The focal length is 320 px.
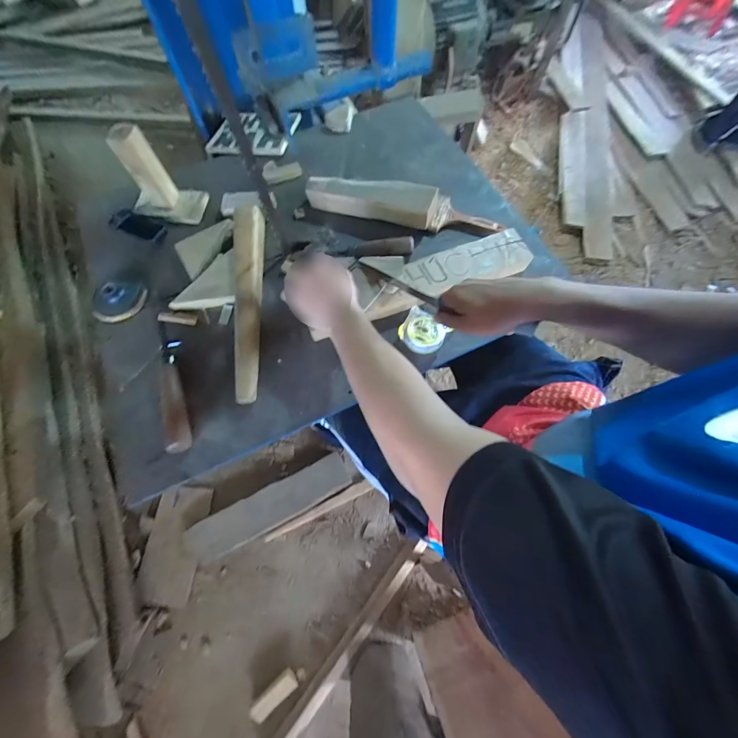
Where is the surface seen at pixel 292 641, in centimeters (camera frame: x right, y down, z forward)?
(-22.5, 79.9, 95.3)

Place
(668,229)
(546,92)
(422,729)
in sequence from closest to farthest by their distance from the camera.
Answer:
(422,729) < (668,229) < (546,92)

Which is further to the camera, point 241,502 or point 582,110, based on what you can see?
point 582,110

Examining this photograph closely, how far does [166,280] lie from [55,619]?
978mm

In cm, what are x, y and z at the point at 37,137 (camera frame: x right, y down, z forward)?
(-166.3, -116.1, 162.9)

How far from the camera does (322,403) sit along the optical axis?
0.51m

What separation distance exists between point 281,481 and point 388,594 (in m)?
0.49

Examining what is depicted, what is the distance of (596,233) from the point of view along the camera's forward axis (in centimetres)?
153.4

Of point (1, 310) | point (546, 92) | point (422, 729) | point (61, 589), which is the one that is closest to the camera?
point (422, 729)

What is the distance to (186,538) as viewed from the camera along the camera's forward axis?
1.05 metres

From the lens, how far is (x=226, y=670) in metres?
0.93

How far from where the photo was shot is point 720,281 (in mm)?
1428

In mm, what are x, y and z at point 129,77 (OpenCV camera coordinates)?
(-1396, -1702, 1895)

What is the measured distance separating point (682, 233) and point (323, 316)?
6.307 feet

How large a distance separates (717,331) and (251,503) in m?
1.18

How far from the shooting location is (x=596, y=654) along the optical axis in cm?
11.9

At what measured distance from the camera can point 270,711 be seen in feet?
2.86

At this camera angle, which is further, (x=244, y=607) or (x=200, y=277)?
(x=244, y=607)

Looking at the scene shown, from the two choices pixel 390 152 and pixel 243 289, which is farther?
pixel 390 152

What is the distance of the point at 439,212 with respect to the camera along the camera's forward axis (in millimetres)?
612

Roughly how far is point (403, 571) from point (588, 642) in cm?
104.7

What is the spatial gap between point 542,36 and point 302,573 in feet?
8.32

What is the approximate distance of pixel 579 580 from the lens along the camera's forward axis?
133 mm
